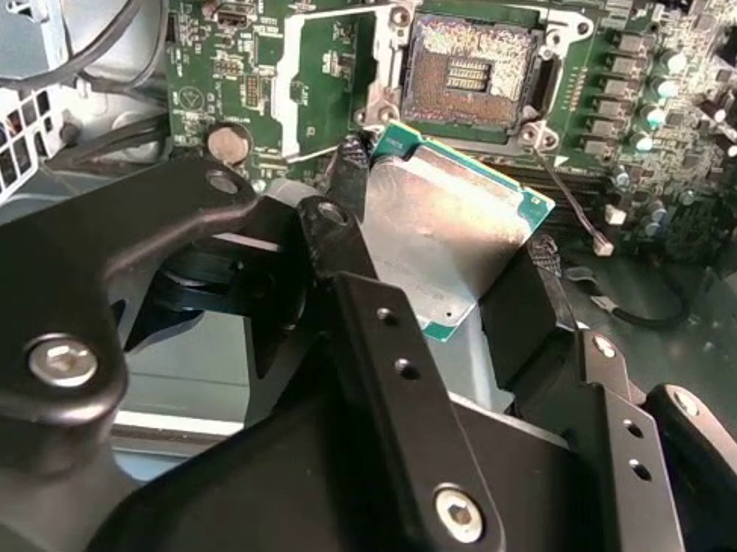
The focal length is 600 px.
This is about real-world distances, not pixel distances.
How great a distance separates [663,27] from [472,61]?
0.285 feet

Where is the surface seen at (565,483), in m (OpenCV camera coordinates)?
(0.027, 0.029, 0.083)

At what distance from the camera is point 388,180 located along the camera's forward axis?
0.138 meters

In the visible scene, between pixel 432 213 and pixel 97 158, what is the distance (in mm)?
256

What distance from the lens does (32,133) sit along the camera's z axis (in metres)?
0.295

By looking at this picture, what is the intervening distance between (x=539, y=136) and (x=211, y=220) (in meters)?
0.229

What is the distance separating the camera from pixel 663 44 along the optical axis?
0.264 m

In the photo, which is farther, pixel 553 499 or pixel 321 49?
pixel 321 49

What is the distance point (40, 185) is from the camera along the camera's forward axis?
1.040ft

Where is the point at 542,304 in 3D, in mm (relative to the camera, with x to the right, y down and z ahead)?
(38, 6, 128)

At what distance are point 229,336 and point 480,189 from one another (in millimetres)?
151

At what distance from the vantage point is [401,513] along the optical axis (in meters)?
0.063

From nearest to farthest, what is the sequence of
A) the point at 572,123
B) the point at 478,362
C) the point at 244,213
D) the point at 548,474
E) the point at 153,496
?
the point at 153,496 → the point at 548,474 → the point at 244,213 → the point at 478,362 → the point at 572,123

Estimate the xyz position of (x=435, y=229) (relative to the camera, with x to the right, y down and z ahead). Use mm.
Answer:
(16, -11, 143)

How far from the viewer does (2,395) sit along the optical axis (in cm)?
6.1

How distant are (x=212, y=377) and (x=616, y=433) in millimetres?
173

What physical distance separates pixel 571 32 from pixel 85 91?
243mm

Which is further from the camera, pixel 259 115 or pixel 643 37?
pixel 259 115

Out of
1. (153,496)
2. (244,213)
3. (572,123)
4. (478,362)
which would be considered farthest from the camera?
(572,123)

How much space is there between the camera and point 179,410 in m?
0.213

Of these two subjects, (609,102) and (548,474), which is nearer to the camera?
(548,474)

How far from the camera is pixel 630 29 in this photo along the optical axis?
26.0 centimetres

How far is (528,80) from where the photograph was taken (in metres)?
0.276
